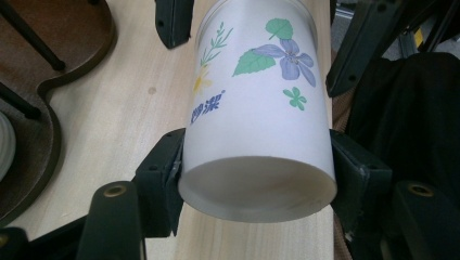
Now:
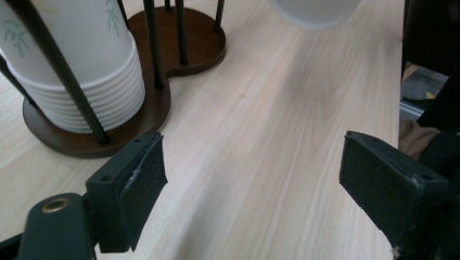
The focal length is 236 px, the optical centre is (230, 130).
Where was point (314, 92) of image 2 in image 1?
hidden
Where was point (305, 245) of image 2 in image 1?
[252, 248]
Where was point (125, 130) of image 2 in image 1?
[2, 194]
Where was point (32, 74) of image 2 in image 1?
out of view
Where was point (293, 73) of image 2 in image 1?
hidden
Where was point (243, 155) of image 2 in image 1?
hidden
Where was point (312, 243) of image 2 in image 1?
[259, 242]
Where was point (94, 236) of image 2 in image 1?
on the gripper
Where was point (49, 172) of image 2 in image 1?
out of view
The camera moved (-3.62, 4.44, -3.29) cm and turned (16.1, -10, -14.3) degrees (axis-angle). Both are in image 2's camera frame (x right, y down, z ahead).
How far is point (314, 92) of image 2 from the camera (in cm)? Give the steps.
Match in image 1: hidden, so can't triangulate
Depth ≈ 24.1 cm
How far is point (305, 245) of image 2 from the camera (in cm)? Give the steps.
Match in image 1: (252, 248)
Lens distortion: small
Corrected for the turn = (252, 248) rotated by (-16.1, 10, 14.3) degrees = (257, 360)
Disparity in y = 360 - 245 = 115 px
Pixels from centre = 360 - 130 = 230 px
Depth = (focal length × move down - pixels from centre × move ahead) / disparity = (236 × 4.44 - 230 × (-3.29)) / 115 = (1047.84 - (-756.7)) / 115 = 1804.54 / 115 = 15.7 cm
